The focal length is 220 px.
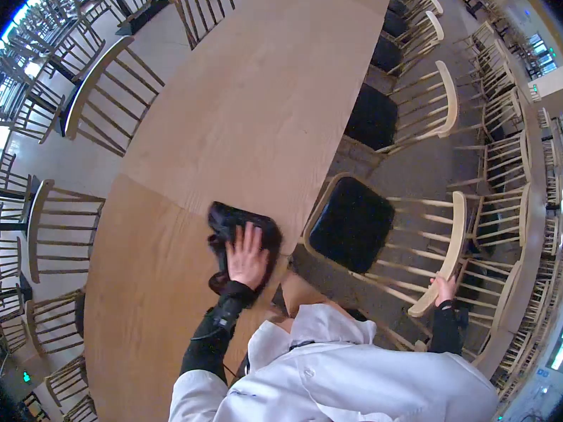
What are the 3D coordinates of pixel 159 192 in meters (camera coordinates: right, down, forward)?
(-0.356, -0.055, 0.562)

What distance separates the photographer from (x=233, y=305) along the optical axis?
0.422 metres

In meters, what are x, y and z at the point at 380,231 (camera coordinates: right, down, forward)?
(0.459, 0.094, 0.936)

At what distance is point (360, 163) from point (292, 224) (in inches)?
22.88

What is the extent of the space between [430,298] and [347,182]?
613 mm

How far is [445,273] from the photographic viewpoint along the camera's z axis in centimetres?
54.1

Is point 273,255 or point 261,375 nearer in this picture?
point 261,375

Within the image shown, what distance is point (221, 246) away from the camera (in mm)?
555

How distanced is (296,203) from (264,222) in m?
0.100

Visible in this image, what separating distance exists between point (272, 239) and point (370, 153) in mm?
706

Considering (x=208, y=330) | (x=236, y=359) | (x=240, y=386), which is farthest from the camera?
(x=236, y=359)

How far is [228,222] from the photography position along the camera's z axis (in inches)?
22.36

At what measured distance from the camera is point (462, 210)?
54.6 cm

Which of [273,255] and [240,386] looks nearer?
[240,386]

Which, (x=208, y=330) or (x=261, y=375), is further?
(x=208, y=330)

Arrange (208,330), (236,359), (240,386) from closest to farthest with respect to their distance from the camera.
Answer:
(240,386) → (208,330) → (236,359)

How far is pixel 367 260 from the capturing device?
0.928 meters

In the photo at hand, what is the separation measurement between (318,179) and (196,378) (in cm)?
55.0

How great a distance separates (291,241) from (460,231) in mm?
571

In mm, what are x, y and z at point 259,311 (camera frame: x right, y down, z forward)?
(-64, 288, 575)

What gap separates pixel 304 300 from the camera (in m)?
0.784

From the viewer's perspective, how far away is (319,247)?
36.82 inches

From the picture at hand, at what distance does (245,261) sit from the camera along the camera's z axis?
54.4 centimetres
